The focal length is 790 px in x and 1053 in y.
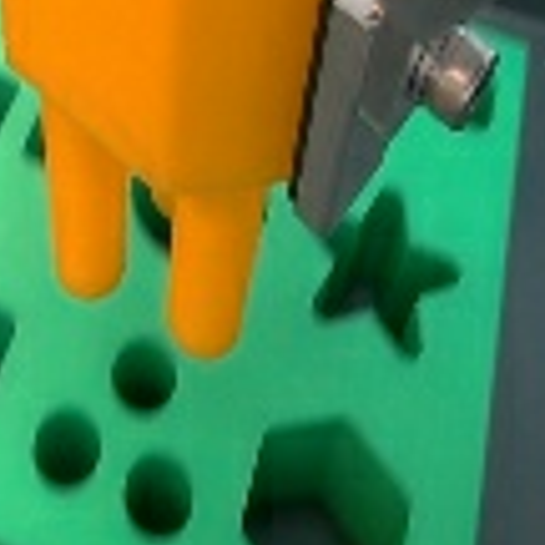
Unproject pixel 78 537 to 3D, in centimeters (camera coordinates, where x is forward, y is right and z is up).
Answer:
(23.9, -6.0, -6.1)

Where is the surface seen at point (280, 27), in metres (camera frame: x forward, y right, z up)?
(0.125, 0.001, 0.029)

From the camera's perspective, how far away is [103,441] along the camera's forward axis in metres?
0.254

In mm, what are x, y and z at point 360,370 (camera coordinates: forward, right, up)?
(279, 29, -25)

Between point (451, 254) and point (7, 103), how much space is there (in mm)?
186

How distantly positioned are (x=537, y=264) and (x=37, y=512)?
23.8 cm

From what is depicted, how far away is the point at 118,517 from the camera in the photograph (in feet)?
0.800

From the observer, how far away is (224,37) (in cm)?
12.4

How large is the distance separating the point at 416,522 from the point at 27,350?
132mm

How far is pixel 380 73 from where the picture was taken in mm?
118

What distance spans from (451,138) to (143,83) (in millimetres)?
220

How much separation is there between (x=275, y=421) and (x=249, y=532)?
0.050m

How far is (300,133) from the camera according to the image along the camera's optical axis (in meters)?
0.136

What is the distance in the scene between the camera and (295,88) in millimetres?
133

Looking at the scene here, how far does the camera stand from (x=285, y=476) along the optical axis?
0.953 feet

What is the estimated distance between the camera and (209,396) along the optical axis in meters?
0.266

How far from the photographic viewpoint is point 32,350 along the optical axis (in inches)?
10.35

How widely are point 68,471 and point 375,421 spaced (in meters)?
0.107
